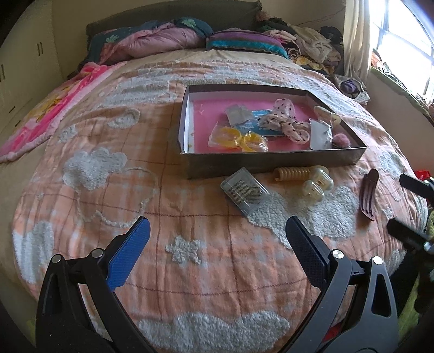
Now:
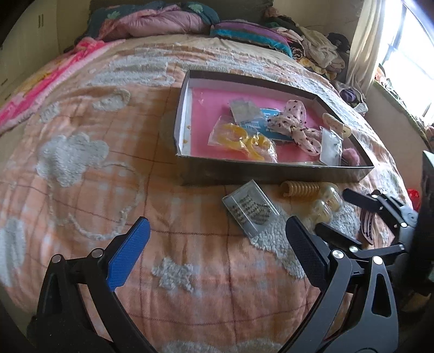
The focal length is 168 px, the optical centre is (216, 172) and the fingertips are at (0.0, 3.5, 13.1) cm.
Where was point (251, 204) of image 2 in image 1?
[243, 186]
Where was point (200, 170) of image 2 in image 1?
[200, 164]
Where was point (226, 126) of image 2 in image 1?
[222, 129]
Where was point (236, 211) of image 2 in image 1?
[232, 194]
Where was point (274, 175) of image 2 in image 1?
[266, 164]
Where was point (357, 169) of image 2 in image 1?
[347, 150]
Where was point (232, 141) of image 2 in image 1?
[228, 140]
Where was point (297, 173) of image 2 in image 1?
[287, 160]
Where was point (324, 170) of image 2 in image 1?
[311, 154]
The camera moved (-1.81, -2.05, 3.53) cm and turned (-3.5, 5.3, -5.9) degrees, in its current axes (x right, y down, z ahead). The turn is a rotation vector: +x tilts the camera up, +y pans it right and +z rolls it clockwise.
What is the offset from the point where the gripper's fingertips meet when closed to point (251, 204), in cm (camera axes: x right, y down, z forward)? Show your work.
In image 1: (243, 186)
Lens distortion: small
Corrected for the turn = (243, 186) rotated by (3.5, -5.3, 5.9) degrees = (226, 177)
Disparity in y = 177 - 204 = -27 px
Pixels from centre = 177 - 172 = 5 px
Depth = (focal length * move down - pixels from centre * move ahead) / disparity = (168 * (-2.05) - 5 * 3.53) / (-27) = (-344.4 - 17.65) / (-27) = -362.05 / (-27) = 13.4 cm
Right of the camera = (x - centre x) * depth / focal length = (251 - 216) * 13.4 / 168 = 2.8 cm
Down from the camera = (y - centre y) * depth / focal length = (204 - 172) * 13.4 / 168 = 2.6 cm
Offset = (right, down, depth) - fingertips = (2.8, 2.6, 13.4) - (0.0, 3.5, 13.1) = (2.8, -0.9, 0.3) cm
Between the fingers? maybe
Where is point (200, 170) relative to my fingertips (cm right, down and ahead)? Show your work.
In image 1: (200, 164)
Lens distortion: small
Corrected for the turn = (200, 164) rotated by (3.5, -5.3, 5.9) degrees = (185, 151)
Disparity in y = 151 - 170 = -19 px
Pixels from centre = 151 - 172 = -21 px
Depth = (focal length * move down - pixels from centre * move ahead) / disparity = (168 * (-2.05) - (-21) * 3.53) / (-19) = (-344.4 - (-74.13)) / (-19) = -270.27 / (-19) = 14.2 cm
Right of the camera = (x - centre x) * depth / focal length = (200 - 216) * 14.2 / 168 = -1.4 cm
Down from the camera = (y - centre y) * depth / focal length = (170 - 172) * 14.2 / 168 = -0.2 cm
Offset = (right, down, depth) - fingertips = (-1.4, -0.2, 14.2) - (0.0, 3.5, 13.1) = (-1.4, -3.7, 1.1) cm
Between the fingers? no
